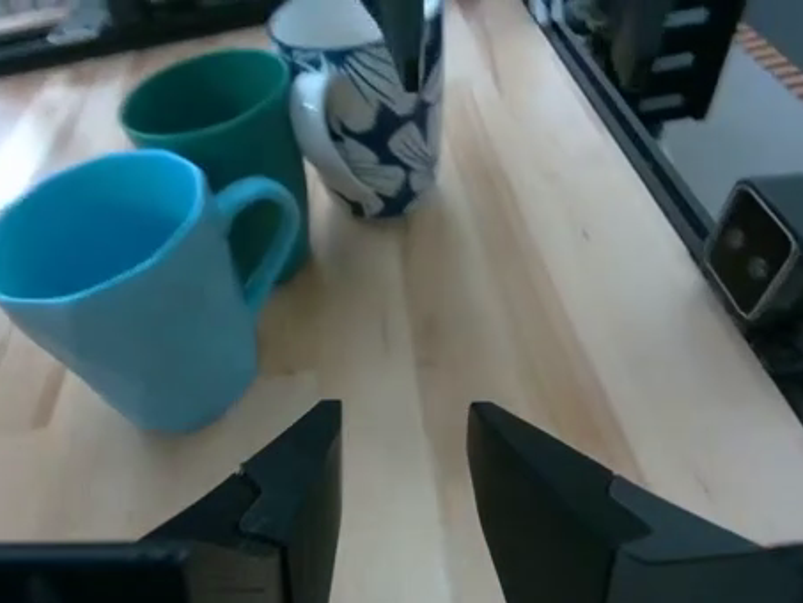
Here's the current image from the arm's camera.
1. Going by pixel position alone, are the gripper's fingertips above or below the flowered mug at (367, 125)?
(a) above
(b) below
(b) below
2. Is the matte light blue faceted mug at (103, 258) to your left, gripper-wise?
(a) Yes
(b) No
(a) Yes
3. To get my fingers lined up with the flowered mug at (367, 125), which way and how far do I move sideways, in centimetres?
left 0.4 centimetres
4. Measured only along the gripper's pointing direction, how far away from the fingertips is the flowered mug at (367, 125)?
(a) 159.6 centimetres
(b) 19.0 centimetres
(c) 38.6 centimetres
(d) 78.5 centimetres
(b) 19.0 centimetres
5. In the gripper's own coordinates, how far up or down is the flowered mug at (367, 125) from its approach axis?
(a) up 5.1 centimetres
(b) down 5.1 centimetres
(a) up 5.1 centimetres
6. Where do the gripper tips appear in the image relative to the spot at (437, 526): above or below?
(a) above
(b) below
(a) above
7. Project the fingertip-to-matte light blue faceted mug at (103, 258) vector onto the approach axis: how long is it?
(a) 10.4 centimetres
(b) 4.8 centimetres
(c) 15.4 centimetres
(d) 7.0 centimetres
(c) 15.4 centimetres
